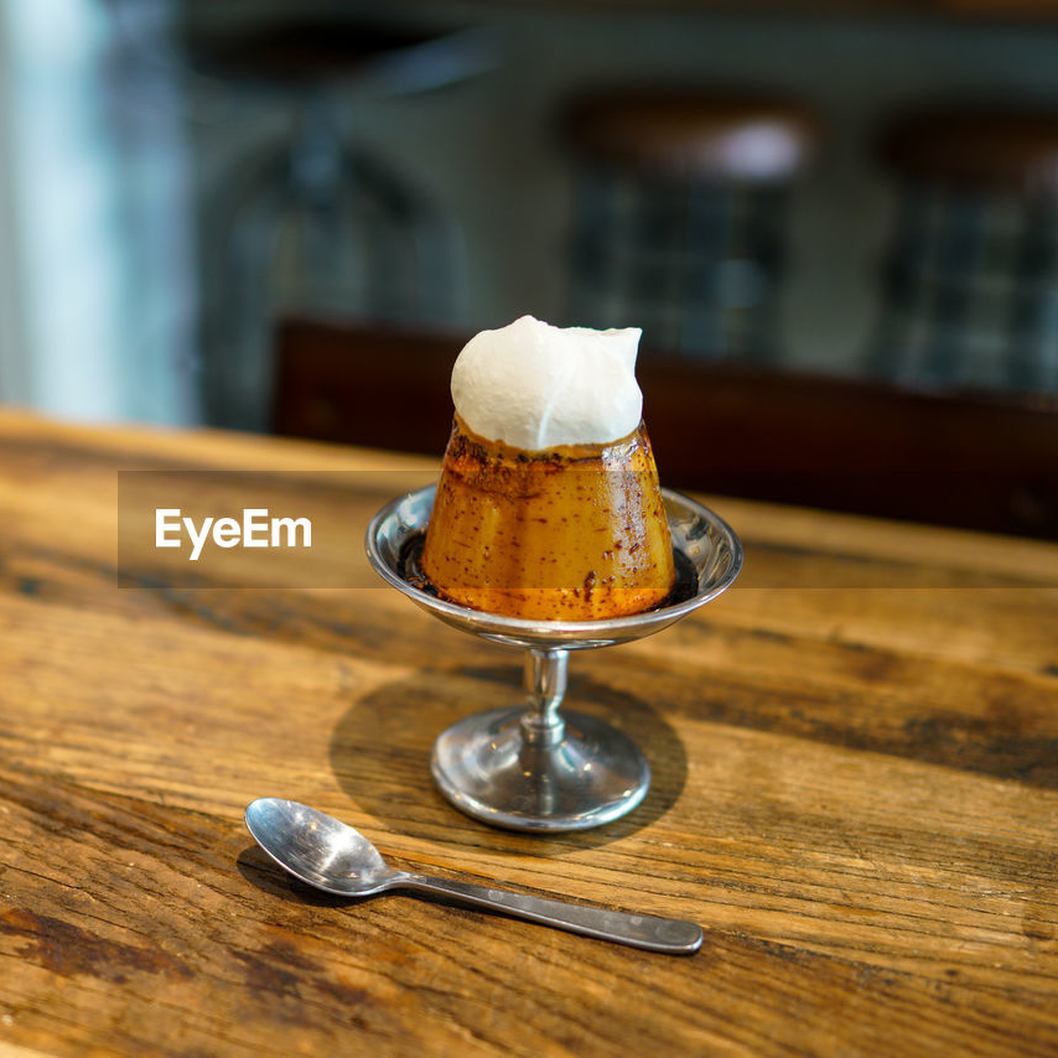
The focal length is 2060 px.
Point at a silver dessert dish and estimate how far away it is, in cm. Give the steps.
Pixel: (535, 734)
Edge pixels: (494, 825), (665, 488)
Span in the image = √((665 - 494)² + (825 - 488)²) = 378 px
True span ≈ 11.7 cm
Distance from the camera = focal length × true span / span in the image = 2060 × 11.7 / 378 = 63.8 cm
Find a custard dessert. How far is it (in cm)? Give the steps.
Pixel: (548, 481)
Edge pixels: (542, 322), (554, 617)
Span in the image = √((554 - 542)² + (617 - 322)²) = 295 px
True span ≈ 8.6 cm
Distance from the camera = focal length × true span / span in the image = 2060 × 8.6 / 295 = 60.1 cm
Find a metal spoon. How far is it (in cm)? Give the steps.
Pixel: (371, 877)
Edge pixels: (247, 826), (696, 948)
Span in the image = √((696 - 247)² + (948 - 826)²) = 465 px
True span ≈ 13.6 cm
Distance from the camera = focal length × true span / span in the image = 2060 × 13.6 / 465 = 60.2 cm
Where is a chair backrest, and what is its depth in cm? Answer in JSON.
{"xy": [751, 434], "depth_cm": 85.5}
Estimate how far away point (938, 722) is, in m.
0.67
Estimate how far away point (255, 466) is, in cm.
85.5
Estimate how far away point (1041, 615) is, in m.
0.73
